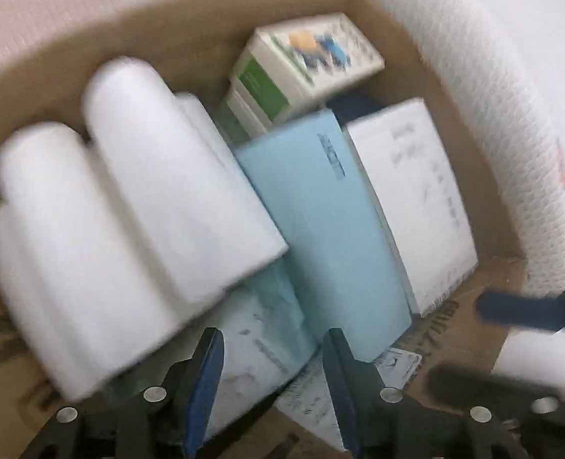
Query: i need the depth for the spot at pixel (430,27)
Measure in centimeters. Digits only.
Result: 18.5
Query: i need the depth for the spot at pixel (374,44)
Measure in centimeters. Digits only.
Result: 20.8
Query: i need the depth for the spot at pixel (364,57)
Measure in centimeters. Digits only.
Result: 20.0
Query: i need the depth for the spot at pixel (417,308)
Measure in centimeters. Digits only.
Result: 21.5
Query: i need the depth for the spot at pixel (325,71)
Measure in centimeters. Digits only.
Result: 17.9
